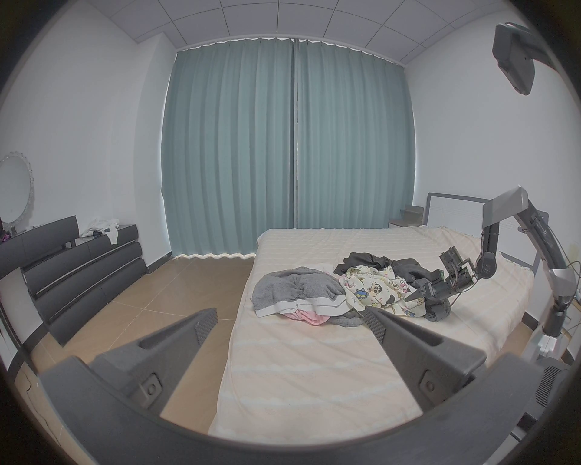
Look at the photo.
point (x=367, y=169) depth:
173.0 cm
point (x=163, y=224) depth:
160.3 cm
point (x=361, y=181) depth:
176.5 cm
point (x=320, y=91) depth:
143.5 cm
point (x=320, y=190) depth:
175.2 cm
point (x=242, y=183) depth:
166.4 cm
